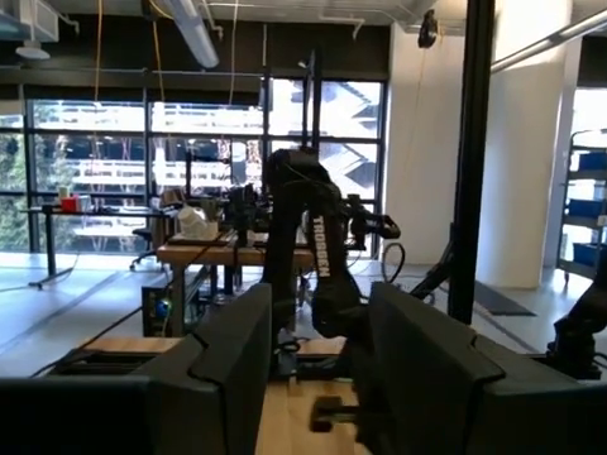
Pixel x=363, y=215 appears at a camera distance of 213 cm.
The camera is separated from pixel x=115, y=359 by 77 cm.
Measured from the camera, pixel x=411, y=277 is 471 cm away.
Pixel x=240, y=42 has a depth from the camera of 457 cm.
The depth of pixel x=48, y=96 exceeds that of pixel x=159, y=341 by 353 cm.
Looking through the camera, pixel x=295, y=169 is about 65 cm away.
